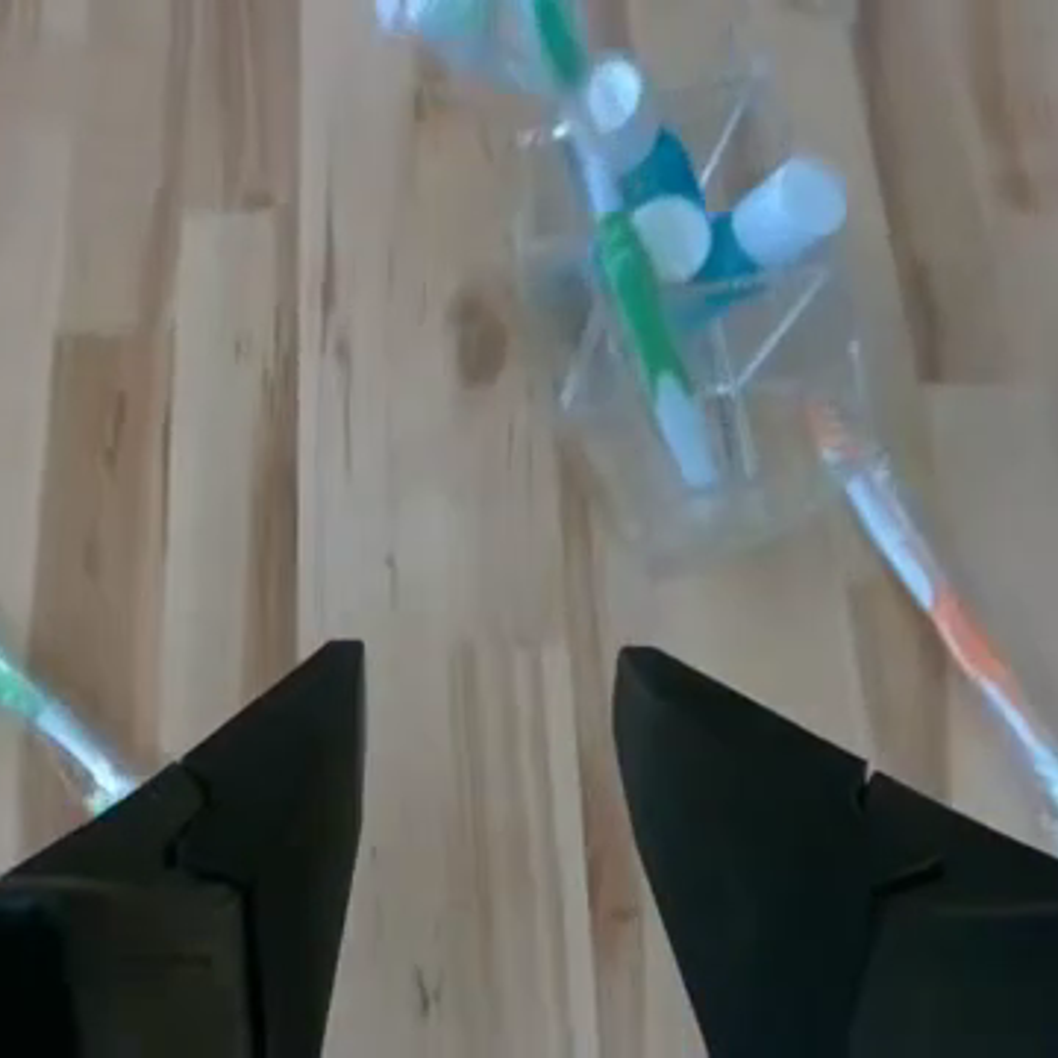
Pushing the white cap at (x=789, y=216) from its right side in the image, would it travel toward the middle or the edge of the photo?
the middle
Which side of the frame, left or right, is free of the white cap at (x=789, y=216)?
left
